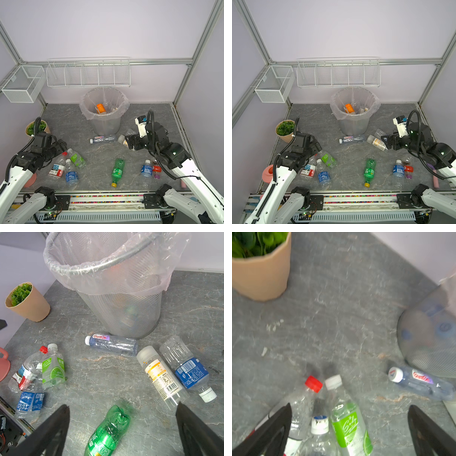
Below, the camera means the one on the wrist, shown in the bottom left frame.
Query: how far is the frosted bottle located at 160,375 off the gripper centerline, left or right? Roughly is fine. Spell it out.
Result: right: ninety-six millimetres
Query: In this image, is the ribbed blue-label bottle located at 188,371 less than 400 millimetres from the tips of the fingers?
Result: yes
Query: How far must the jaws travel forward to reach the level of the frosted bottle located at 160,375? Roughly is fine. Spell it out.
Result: one hundred seventy-seven millimetres
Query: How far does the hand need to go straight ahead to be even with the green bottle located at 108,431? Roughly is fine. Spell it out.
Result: one hundred nine millimetres
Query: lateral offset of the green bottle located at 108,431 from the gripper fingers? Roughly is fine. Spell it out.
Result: left: thirty-one millimetres
